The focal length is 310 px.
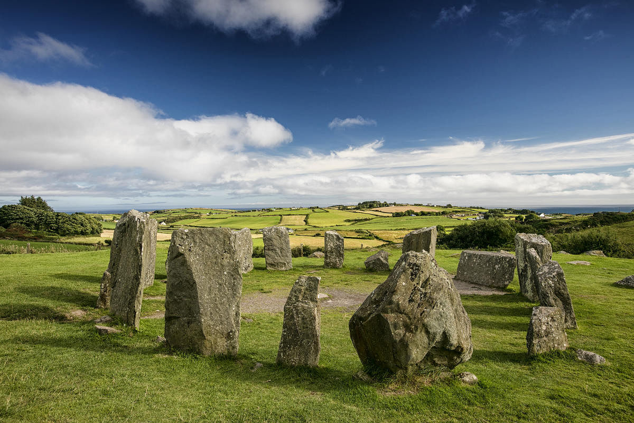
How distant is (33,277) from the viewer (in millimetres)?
14133

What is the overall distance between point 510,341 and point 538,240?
8780mm

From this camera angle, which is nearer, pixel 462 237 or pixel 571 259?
pixel 571 259

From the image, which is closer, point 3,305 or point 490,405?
point 490,405

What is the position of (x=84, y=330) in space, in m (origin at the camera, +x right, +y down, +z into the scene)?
(-6.51, 3.33, 8.72)

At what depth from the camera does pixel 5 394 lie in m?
5.25

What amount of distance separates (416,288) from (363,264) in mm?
19746

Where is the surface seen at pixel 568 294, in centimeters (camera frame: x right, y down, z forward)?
(814, 268, 1010)

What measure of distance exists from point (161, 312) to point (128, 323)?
8.03 ft

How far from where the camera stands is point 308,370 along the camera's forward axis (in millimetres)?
6973

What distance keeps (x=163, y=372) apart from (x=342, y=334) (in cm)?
549

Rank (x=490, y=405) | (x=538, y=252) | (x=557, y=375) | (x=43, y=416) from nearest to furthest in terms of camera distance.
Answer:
(x=43, y=416)
(x=490, y=405)
(x=557, y=375)
(x=538, y=252)

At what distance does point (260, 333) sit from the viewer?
10133 mm

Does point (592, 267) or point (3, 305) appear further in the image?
point (592, 267)

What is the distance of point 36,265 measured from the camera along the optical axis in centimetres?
1797

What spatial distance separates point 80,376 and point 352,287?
1349 centimetres

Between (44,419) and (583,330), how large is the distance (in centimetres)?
1376

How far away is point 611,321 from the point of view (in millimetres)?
10836

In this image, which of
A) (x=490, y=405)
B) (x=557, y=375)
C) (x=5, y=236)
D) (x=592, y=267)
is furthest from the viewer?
(x=5, y=236)

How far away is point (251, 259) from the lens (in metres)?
22.9

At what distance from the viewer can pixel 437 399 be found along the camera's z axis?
5828 mm

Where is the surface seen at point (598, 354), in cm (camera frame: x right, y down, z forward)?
(731, 371, 809)

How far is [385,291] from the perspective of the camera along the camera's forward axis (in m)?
6.63
